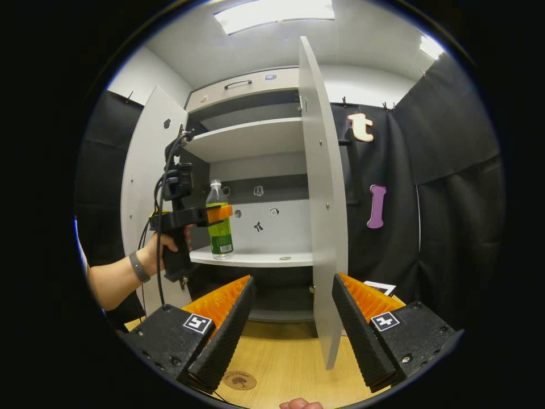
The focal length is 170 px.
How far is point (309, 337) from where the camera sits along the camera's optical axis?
0.379 metres

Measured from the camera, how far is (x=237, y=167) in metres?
0.802

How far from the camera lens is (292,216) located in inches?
28.85

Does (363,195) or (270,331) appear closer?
(270,331)

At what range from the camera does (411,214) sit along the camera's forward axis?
78.2 centimetres

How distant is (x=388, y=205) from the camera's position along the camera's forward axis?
0.825 metres

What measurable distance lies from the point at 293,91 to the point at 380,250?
1.007 meters

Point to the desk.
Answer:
(288,363)

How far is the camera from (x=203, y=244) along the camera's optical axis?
0.744 meters

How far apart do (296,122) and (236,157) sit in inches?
15.27

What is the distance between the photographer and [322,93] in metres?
0.186

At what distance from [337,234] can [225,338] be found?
0.157 m

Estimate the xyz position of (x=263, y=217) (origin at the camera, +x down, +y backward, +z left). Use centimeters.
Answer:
(6.6, -76.0, 3.9)

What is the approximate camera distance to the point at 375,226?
835 mm

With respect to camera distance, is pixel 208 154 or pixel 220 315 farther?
pixel 208 154

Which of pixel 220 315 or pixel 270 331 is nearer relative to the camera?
pixel 220 315

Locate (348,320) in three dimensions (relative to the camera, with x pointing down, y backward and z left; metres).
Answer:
(0.088, -0.080, -0.050)

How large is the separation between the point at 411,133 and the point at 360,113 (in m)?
0.385
